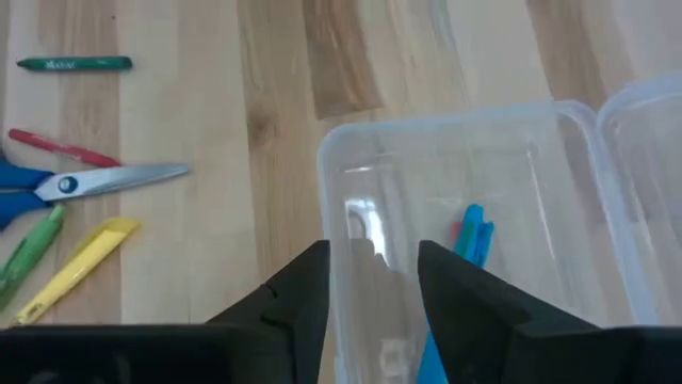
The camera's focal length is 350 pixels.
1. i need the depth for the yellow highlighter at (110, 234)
Approximately 203 millimeters
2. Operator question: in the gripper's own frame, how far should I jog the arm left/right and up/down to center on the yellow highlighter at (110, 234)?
148 millimeters to the left, then 37 millimeters down
